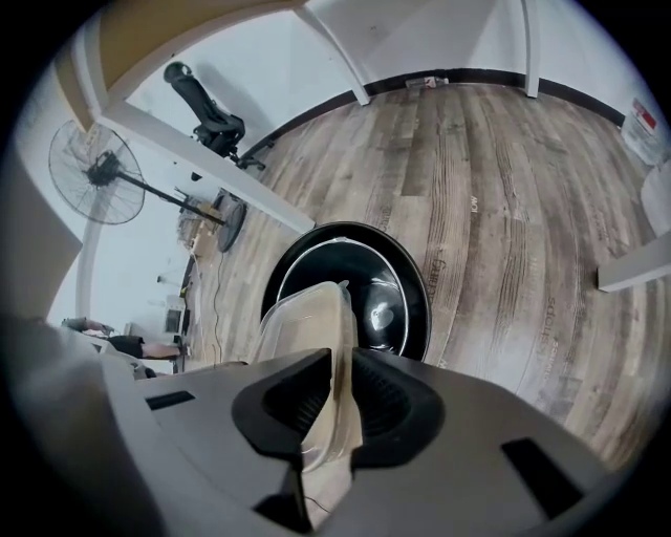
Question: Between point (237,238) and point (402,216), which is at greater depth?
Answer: point (237,238)

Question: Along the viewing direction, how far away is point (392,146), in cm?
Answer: 51.6

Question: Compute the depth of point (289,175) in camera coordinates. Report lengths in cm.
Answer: 84.3

